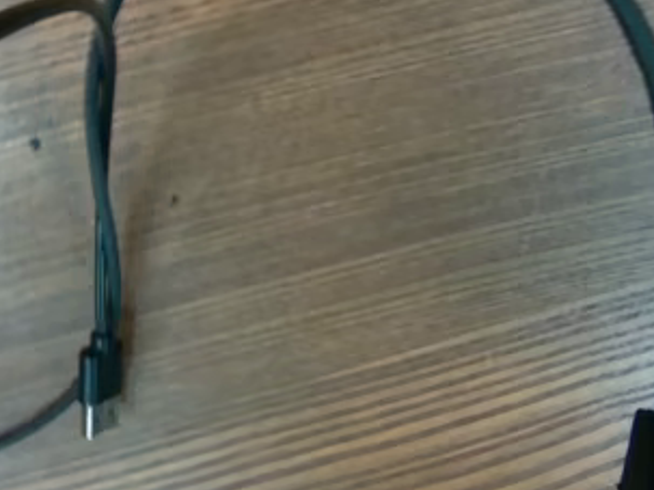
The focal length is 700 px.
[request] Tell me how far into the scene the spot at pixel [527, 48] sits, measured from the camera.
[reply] 21.6 centimetres
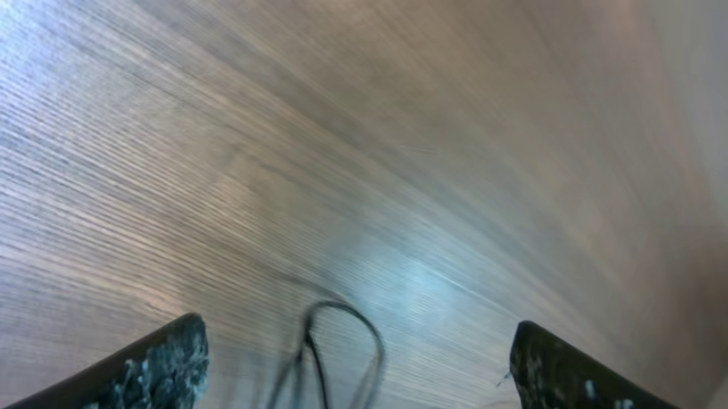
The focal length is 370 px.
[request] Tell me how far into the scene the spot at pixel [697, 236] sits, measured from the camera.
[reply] 49.0 centimetres
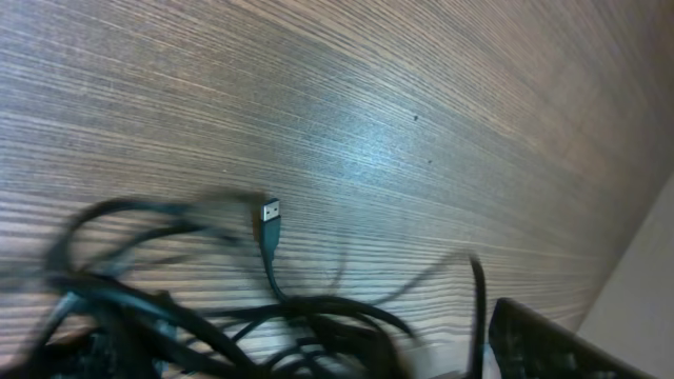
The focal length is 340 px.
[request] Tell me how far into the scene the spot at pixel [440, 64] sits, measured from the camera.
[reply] 26.2 centimetres
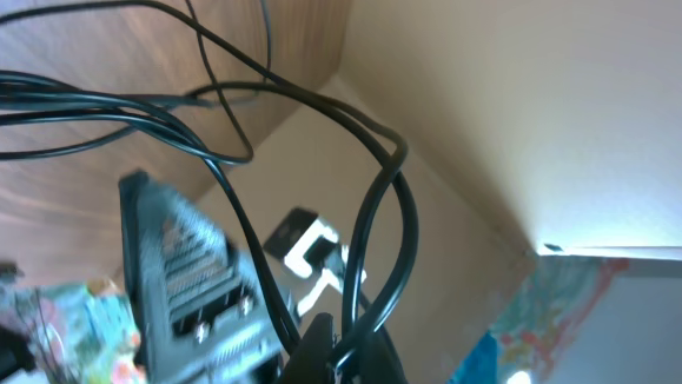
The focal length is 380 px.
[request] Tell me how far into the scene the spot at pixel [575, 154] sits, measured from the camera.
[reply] 64.1 centimetres
